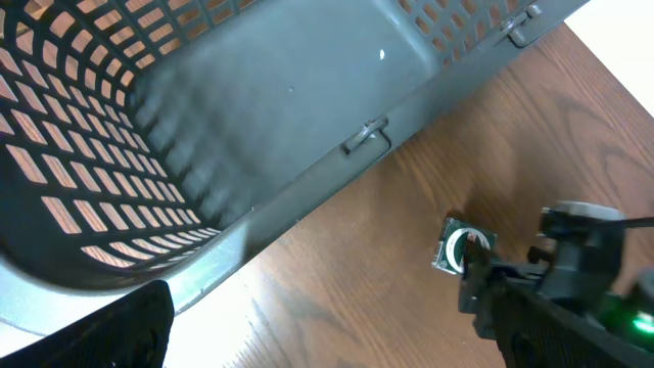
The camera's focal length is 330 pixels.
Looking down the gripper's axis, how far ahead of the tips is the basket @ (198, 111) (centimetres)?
35.7
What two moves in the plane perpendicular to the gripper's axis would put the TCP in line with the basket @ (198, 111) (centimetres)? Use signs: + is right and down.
[-17.2, 3.2]
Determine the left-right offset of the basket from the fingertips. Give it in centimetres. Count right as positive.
-17.2
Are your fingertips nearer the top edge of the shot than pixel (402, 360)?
yes
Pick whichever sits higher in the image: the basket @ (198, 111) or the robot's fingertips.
the basket @ (198, 111)
